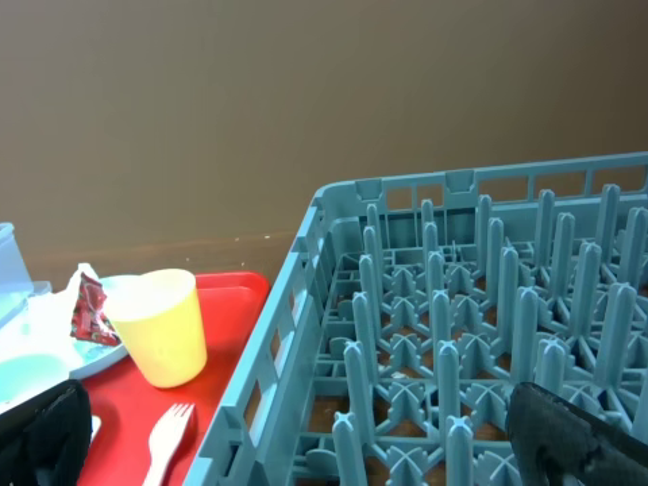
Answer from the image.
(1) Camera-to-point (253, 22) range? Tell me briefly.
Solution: 53.0 cm, roughly.
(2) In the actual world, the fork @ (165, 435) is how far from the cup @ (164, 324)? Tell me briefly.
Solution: Around 8.1 cm.
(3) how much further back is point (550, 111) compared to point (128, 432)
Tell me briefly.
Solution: By about 21.1 cm.
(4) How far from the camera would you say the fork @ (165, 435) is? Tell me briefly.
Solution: About 31.5 cm.
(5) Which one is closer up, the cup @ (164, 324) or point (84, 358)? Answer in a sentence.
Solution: I'd say the cup @ (164, 324).
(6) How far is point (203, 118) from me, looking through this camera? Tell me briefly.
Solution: Roughly 58.7 cm.
